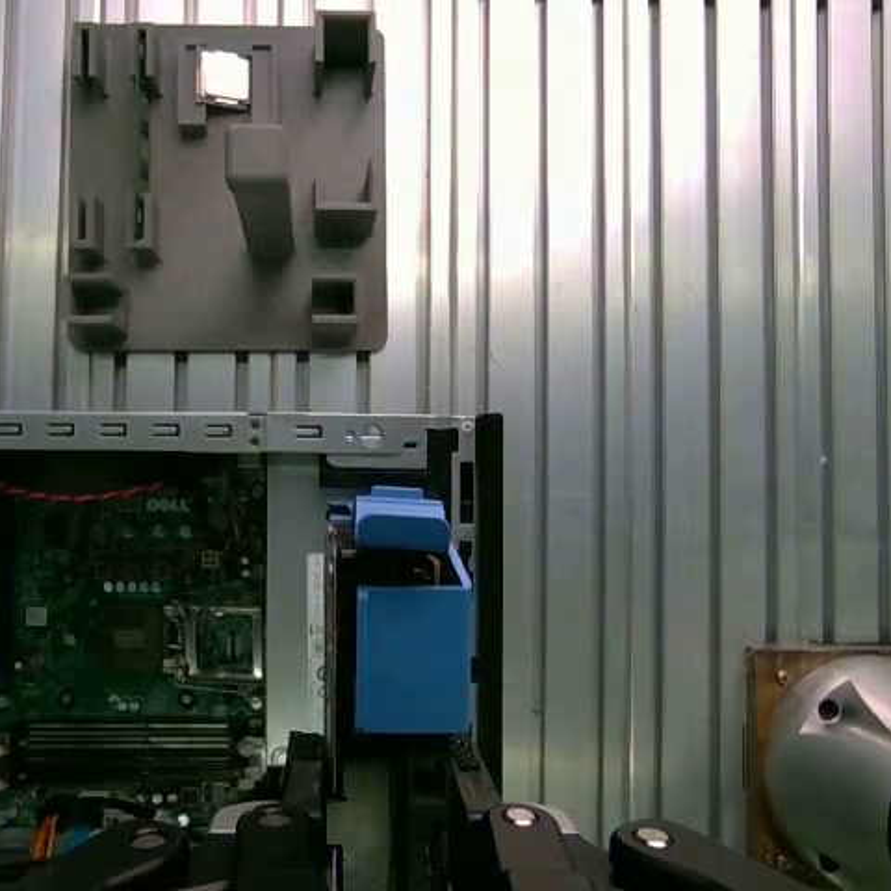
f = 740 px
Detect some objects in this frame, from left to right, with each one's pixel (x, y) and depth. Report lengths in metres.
1. gray plastic fixture board: [175, 60], 0.477 m
2. silver CPU chip: [223, 77], 0.472 m

